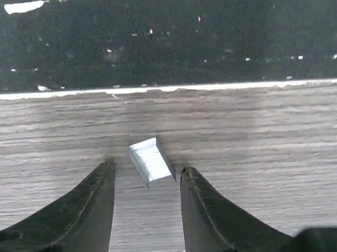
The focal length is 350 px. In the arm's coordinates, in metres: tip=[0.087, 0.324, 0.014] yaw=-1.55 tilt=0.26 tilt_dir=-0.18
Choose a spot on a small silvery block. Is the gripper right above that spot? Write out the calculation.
Small silvery block: pixel (150, 161)
Spot straight below the gripper: (145, 167)
Offset right in the image ≈ 0.002 m
Offset up in the image ≈ 0.003 m
Image right, in the arm's axes = (cos(yaw), sin(yaw)) = (cos(-1.55), sin(-1.55)) = (0.021, -1.000)
Image up, in the arm's axes = (-sin(yaw), cos(yaw)) = (1.000, 0.021)
Move = offset right × image right + offset up × image up = 0.002 × (0.021, -1.000) + 0.003 × (1.000, 0.021) = (0.003, -0.002) m
New position = tip + move = (0.087, 0.324) + (0.003, -0.002) = (0.090, 0.322) m
Distance to move = √(0.003² + (-0.002)²) = 0.004 m
Lined up (within 0.02 m)? 0.004 < 0.02, so yes
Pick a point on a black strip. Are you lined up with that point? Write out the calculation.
Black strip: pixel (151, 2)
Spot straight below the gripper: (145, 167)
Offset right in the image ≈ 0.002 m
Offset up in the image ≈ 0.069 m
Image right, in the arm's axes = (cos(yaw), sin(yaw)) = (cos(-1.55), sin(-1.55)) = (0.021, -1.000)
Image up, in the arm's axes = (-sin(yaw), cos(yaw)) = (1.000, 0.021)
Move = offset right × image right + offset up × image up = 0.002 × (0.021, -1.000) + 0.069 × (1.000, 0.021) = (0.069, -0.001) m
New position = tip + move = (0.087, 0.324) + (0.069, -0.001) = (0.156, 0.323) m
Distance to move = √(0.069² + (-0.001)²) = 0.069 m
Lined up (within 0.02 m)? 0.069 ≥ 0.02, so no
